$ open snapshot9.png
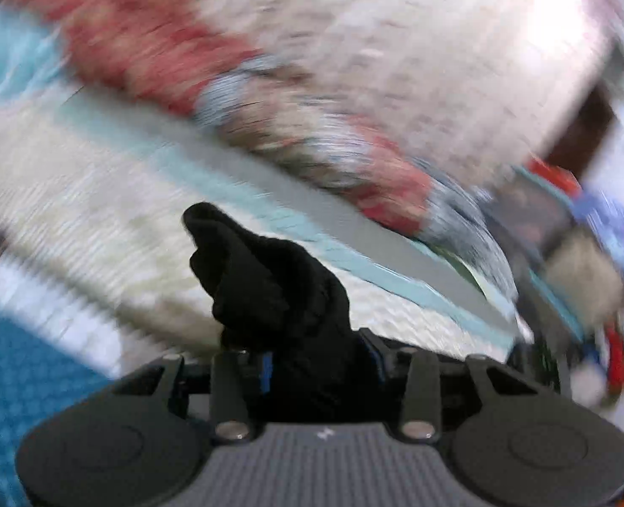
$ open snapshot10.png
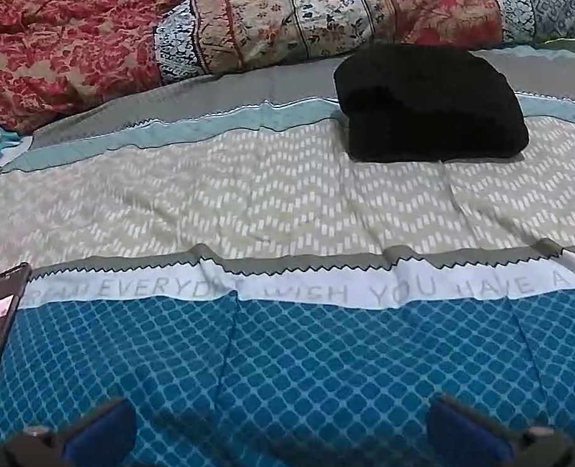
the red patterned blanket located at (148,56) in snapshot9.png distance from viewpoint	505 mm
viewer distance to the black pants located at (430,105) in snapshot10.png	458 mm
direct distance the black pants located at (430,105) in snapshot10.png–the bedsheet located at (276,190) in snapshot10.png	184 mm
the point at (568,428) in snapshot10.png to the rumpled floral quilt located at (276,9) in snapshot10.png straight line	771 mm
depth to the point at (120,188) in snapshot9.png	299 mm
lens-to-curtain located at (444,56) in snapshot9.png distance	1114 mm
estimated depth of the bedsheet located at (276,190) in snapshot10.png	475 mm
